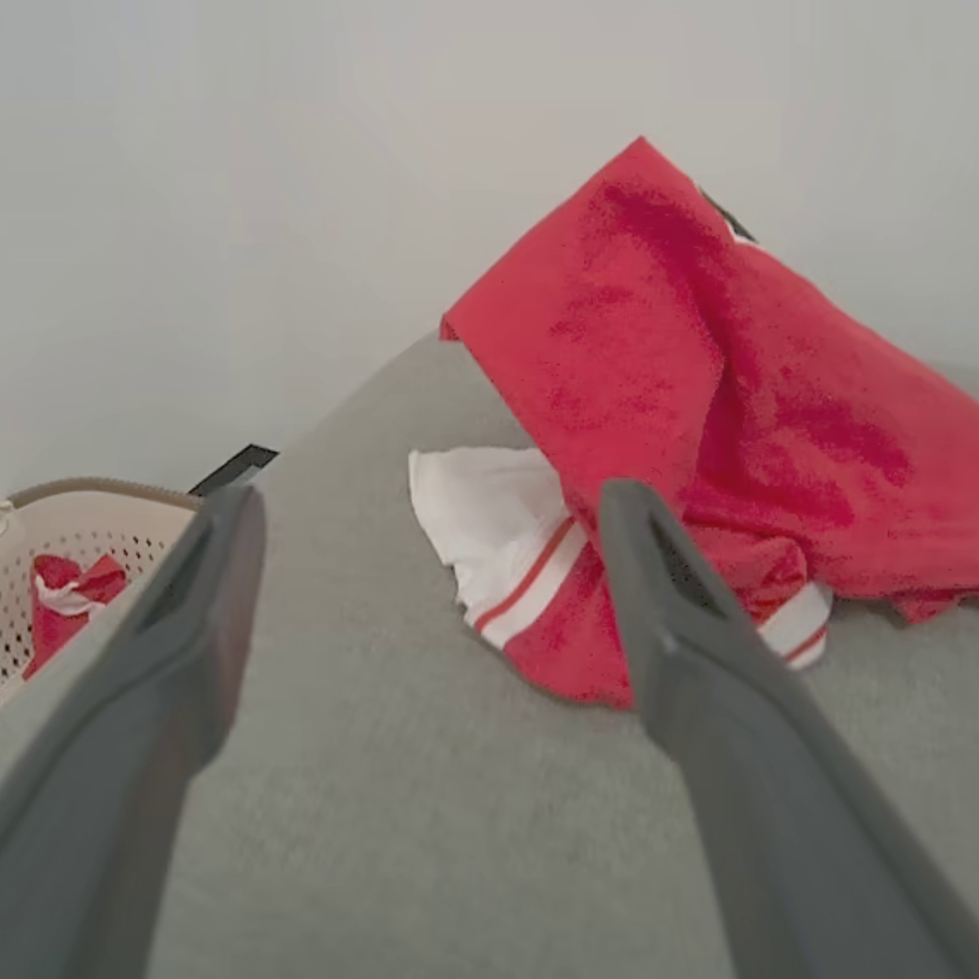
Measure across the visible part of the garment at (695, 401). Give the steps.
Real size: about 19.1 cm
Endpoints: (507, 253), (953, 604)
Apparent size = sqrt((953 - 507)^2 + (604 - 253)^2) = 568 px
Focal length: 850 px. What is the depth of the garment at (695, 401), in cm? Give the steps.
Distance from the camera = focal length * real size / apparent size = 850 * 19.1 / 568 = 28.6 cm
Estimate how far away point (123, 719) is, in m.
0.07
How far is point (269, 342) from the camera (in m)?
0.96
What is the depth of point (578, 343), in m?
0.26
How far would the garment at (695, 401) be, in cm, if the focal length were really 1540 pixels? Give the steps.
Distance from the camera = focal length * real size / apparent size = 1540 * 19.1 / 568 = 51.8 cm
